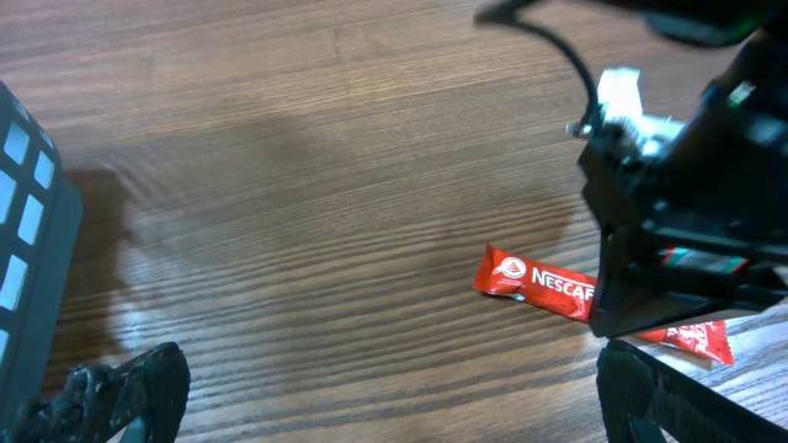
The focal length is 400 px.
The side offset from the fingertips to the red sachet at (x=537, y=283) works out to 87 millimetres right.
Counting only the direction the gripper points, the red sachet at (x=537, y=283) is ahead of the jaw tips by 132 millimetres.
